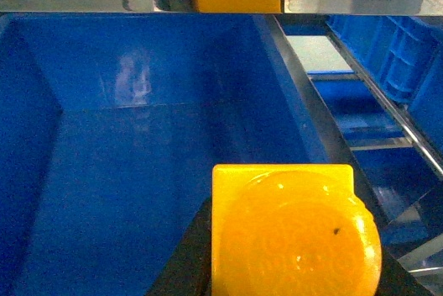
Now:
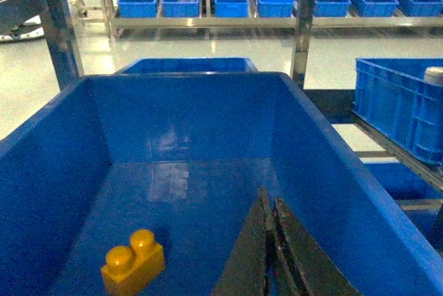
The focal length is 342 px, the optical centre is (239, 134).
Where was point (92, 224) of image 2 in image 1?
[51, 194]
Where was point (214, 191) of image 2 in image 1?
[179, 147]
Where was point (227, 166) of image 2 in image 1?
[192, 114]
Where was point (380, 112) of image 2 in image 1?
[356, 32]
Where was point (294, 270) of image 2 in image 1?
on the gripper
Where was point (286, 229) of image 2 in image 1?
on the gripper
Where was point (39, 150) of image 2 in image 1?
out of view
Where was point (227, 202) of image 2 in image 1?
[193, 161]
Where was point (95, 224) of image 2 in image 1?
[54, 194]
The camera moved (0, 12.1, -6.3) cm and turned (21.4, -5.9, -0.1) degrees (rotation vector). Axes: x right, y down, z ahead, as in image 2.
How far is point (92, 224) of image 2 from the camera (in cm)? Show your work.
Same point in image 1: (51, 194)
Lens distortion: small
Corrected for the turn = (51, 194) rotated by (-21.4, 5.9, 0.1) degrees = (71, 334)
Shift in y = 334 − 224 = 110 px
Pixels from centre = 334 − 134 = 200 px
Depth = (focal length × move down − pixels from centre × move ahead) ÷ shift = (342 × 12.1 − 200 × (-6.3)) ÷ 110 = (4138.2 − (-1260)) ÷ 110 = 5398.2 ÷ 110 = 49.1 cm
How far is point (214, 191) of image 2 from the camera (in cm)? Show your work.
Same point in image 1: (179, 147)
Lens distortion: small
Corrected for the turn = (179, 147) rotated by (-21.4, 5.9, 0.1) degrees = (211, 282)
Shift in y = 282 − 191 = 91 px
Pixels from centre = 282 − 134 = 148 px
Depth = (focal length × move down − pixels from centre × move ahead) ÷ shift = (342 × 12.1 − 148 × (-6.3)) ÷ 91 = (4138.2 − (-932.4)) ÷ 91 = 5070.6 ÷ 91 = 55.7 cm
